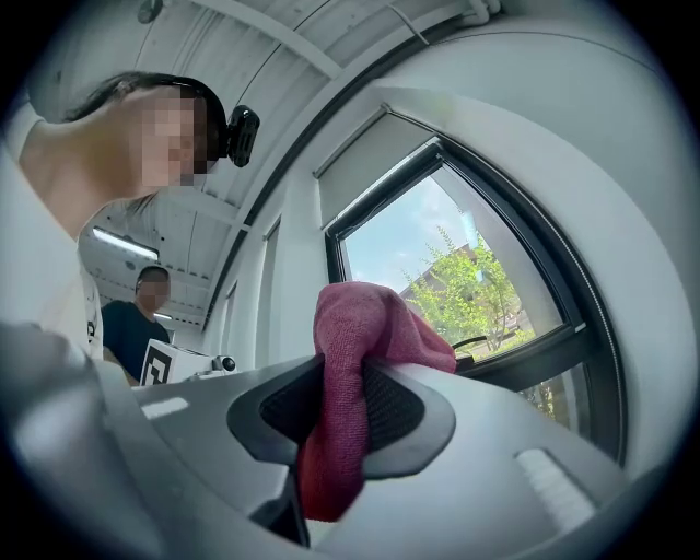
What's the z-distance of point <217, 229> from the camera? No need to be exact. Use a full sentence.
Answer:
The distance from the camera to point <217, 229> is 70 inches.
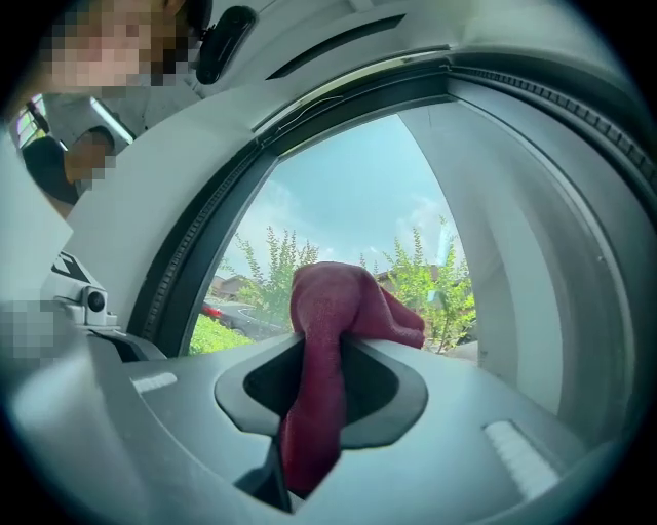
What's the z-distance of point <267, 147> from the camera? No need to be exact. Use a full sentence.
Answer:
The distance from the camera to point <267, 147> is 20 inches.
